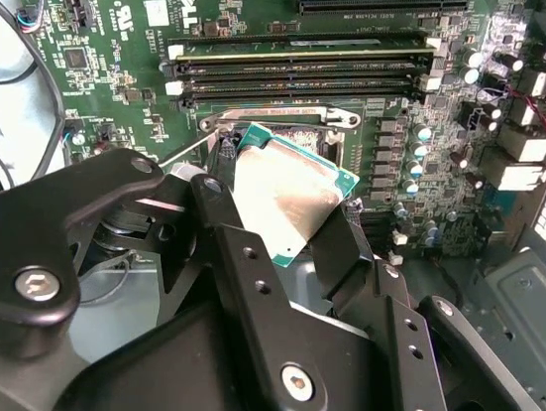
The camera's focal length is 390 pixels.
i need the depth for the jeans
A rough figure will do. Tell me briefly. I can't see the jeans here.
Please verify whether the lens is less than 60 centimeters from the surface at 334,109. yes
I'm trying to figure out if the cpu or the surface at 528,217 is closer to the camera. Which? Tell me briefly. Going with the cpu.
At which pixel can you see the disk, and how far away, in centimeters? This photo doesn't show any disk.
please estimate depth for the surface at 539,360
A rough figure will do. Tell me briefly. 22 centimeters from the camera.
